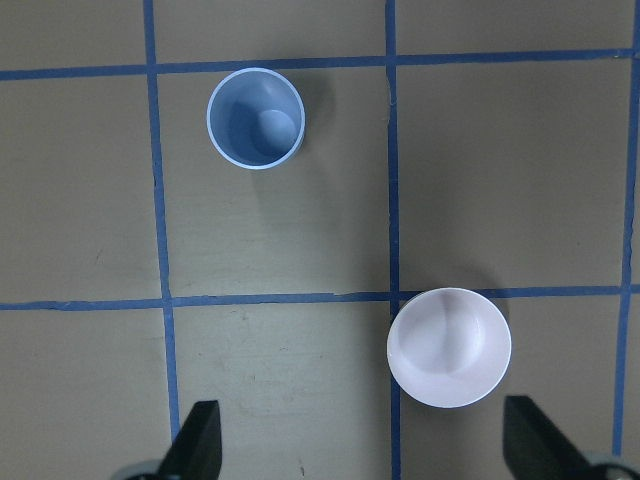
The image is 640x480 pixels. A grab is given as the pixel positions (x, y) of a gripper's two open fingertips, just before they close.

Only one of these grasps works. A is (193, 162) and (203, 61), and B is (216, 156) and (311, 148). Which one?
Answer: B

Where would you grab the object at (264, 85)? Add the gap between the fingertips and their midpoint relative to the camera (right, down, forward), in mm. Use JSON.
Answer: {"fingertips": [[269, 176], [286, 76]], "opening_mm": 90, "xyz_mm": [-42, -102, 420]}

